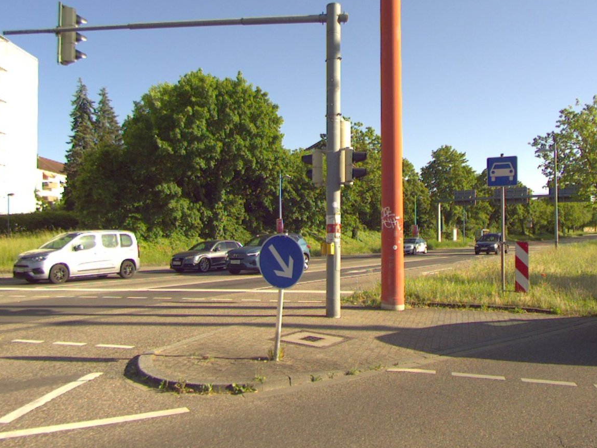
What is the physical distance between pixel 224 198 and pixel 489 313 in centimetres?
3147

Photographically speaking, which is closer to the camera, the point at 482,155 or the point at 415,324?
the point at 415,324

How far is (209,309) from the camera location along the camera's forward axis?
384 inches

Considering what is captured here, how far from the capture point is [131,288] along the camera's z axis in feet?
46.2

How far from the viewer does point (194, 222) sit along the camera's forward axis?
37.8 metres

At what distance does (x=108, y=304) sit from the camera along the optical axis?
10.7m

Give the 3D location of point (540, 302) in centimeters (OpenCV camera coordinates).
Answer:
(464, 145, 984)

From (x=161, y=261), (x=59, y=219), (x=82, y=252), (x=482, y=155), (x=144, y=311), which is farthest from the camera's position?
(x=59, y=219)

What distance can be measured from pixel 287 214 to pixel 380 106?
39848mm

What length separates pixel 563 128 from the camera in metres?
39.8

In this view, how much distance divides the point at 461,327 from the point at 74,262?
1429 centimetres

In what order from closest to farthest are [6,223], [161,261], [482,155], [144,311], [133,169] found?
1. [144,311]
2. [482,155]
3. [161,261]
4. [133,169]
5. [6,223]

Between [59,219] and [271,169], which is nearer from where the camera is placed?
[271,169]

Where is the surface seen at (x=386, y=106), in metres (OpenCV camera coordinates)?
(1.71, -2.18, 9.88)

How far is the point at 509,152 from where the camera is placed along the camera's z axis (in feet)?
35.0

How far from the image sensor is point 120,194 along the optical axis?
114 ft

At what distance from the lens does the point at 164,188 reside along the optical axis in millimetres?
33082

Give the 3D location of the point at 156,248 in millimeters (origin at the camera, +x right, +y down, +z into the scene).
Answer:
(-9612, 1586, 34155)

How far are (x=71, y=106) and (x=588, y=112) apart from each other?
58.3 meters

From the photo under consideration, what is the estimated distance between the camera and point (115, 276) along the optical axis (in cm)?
1920

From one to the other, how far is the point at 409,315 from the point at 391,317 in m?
0.37

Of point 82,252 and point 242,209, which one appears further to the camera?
point 242,209

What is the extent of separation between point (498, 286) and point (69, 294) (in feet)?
33.3
